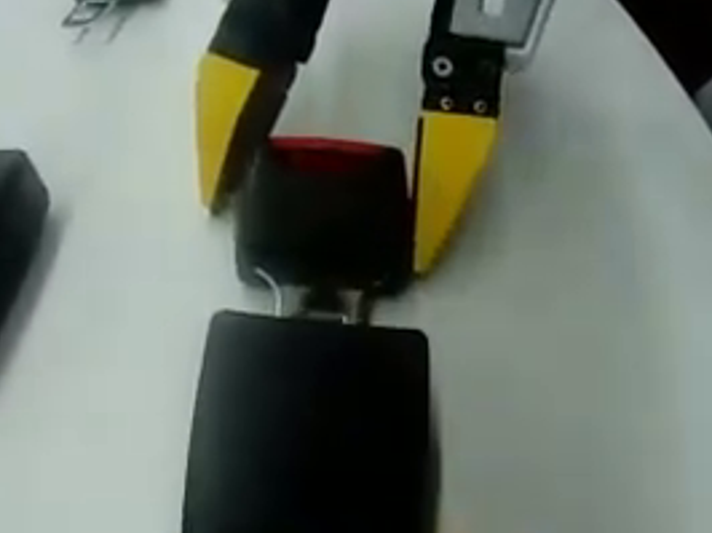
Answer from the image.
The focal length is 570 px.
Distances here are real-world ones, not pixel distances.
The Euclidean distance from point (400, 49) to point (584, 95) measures 9 centimeters.
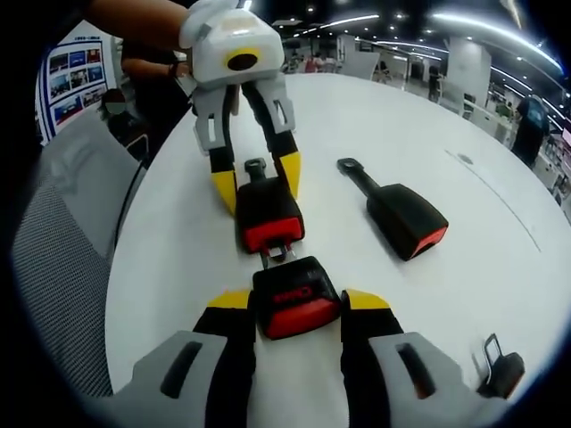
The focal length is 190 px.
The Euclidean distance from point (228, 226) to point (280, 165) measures 8 centimeters.
